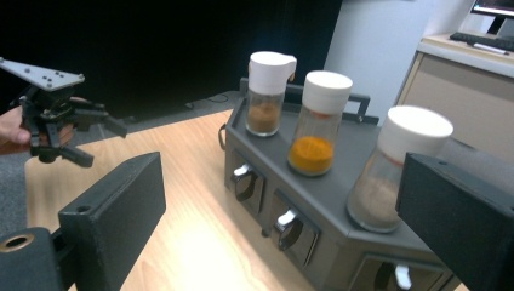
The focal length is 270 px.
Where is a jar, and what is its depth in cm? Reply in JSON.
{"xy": [327, 87], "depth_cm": 31.0}
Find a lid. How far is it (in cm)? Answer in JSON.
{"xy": [272, 68], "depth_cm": 37.5}
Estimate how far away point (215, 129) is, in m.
0.70
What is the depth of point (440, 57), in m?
1.41
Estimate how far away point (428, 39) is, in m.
1.43
